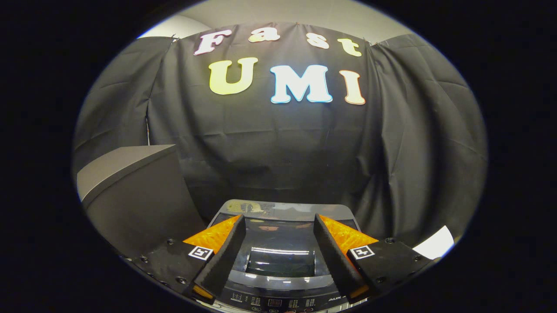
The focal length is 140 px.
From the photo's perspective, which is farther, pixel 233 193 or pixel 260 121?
pixel 233 193

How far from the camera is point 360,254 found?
2.36 inches

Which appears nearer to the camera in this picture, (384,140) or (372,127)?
(384,140)

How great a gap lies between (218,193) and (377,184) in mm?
1057

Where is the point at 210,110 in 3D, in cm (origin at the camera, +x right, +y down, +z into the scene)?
(-43.1, -36.1, 72.9)

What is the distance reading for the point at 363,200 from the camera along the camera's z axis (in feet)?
2.889

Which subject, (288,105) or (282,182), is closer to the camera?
(288,105)

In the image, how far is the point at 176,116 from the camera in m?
0.685

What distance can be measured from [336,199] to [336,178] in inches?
7.51

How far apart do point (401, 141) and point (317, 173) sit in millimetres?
573

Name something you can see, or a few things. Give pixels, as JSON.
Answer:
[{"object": "washing machine lid", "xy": [278, 243]}, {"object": "top-loading washing machine", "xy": [278, 299]}]

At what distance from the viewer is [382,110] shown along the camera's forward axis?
2.237ft

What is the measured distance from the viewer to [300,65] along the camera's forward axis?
2.224 ft

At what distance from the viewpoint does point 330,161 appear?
856mm

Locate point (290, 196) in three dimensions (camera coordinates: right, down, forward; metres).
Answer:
(0.055, 0.251, 0.896)

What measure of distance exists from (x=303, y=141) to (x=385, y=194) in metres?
0.617

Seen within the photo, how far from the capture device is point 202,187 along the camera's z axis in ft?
2.799

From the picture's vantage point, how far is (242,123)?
771 mm
